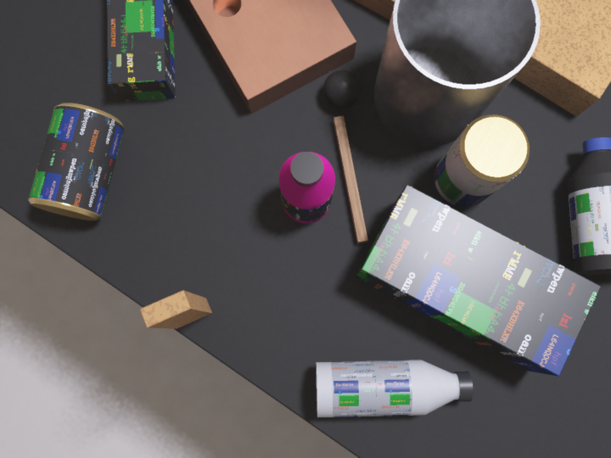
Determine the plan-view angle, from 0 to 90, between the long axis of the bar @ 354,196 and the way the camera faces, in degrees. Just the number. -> 10
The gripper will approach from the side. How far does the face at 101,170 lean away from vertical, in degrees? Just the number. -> 25
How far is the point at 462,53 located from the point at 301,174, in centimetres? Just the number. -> 28.0
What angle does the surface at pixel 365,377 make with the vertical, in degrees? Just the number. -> 61
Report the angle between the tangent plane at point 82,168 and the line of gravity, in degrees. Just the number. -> 57
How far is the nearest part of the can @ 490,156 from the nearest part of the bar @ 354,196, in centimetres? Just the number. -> 8.8
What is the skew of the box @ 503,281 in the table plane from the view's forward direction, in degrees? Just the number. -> 61
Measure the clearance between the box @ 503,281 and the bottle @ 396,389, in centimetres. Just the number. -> 3.3
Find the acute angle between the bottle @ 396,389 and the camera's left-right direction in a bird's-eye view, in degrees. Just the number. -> 1
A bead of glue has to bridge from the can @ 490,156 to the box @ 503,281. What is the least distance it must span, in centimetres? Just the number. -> 2.7
